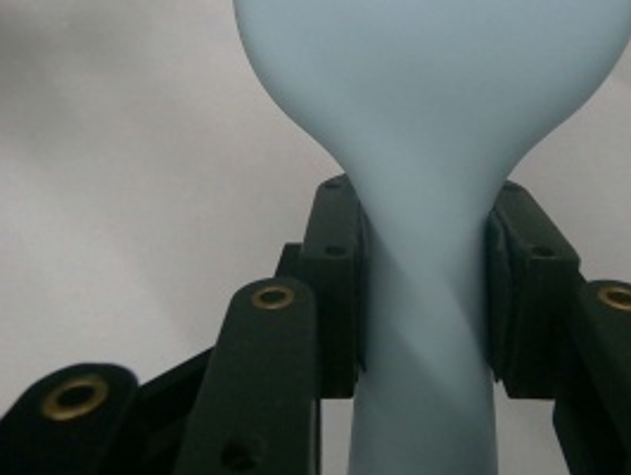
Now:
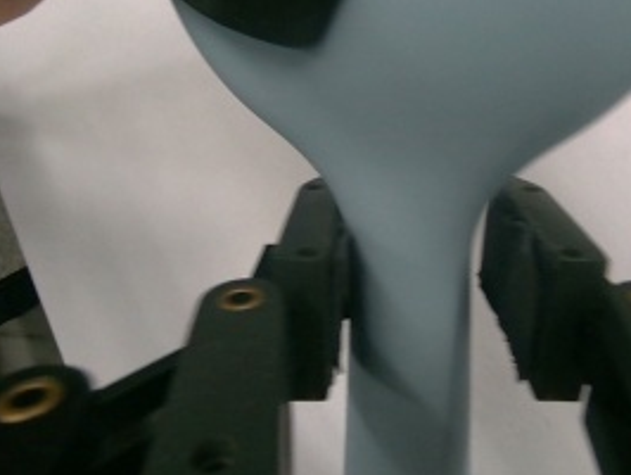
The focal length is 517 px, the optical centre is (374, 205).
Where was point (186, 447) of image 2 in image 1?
on the gripper
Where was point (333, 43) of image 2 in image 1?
moved
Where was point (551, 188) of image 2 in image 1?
hidden
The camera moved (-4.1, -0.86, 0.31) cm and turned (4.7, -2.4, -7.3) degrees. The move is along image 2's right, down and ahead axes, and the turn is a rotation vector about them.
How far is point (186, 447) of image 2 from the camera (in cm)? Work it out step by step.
Match in image 1: it moves with the camera, so can't triangulate
Estimated depth ≈ 4.9 cm
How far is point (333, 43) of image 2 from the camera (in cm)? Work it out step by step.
Match in image 1: it moved, so can't triangulate
Estimated depth ≈ 7.1 cm
